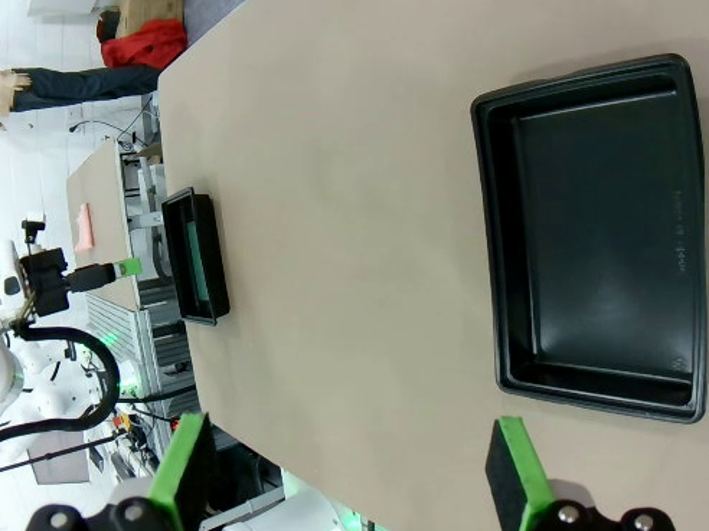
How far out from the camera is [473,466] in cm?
39.2

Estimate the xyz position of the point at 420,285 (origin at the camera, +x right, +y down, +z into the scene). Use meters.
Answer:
(0.053, 0.016, 0.410)

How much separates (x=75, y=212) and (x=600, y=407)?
249.0cm

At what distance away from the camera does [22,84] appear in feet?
7.227

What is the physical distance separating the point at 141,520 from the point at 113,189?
1.736m

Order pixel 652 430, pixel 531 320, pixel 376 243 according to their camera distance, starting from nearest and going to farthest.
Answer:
pixel 652 430 → pixel 531 320 → pixel 376 243

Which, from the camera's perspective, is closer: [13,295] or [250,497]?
[13,295]

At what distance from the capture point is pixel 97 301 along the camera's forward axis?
2.140 meters

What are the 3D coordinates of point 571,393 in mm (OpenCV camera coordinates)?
(131, 76, 284)

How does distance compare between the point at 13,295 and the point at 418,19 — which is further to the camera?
the point at 13,295

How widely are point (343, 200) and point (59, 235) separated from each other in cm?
296.2

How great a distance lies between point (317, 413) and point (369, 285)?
189 millimetres

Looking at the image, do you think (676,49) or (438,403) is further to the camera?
(438,403)

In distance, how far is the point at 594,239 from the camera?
0.288 metres

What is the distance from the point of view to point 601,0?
25.2 centimetres

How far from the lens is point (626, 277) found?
0.901ft

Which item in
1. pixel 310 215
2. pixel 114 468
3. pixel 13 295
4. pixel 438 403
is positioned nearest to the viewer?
pixel 438 403

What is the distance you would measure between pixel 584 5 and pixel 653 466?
0.948 feet

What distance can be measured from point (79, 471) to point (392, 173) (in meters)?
2.956

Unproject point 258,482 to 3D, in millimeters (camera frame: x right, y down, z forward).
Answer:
(-477, 1083, 2378)

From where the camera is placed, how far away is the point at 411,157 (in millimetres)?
394

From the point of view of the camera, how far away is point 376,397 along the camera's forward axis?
1.562 ft

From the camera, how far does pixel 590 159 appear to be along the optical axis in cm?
28.1
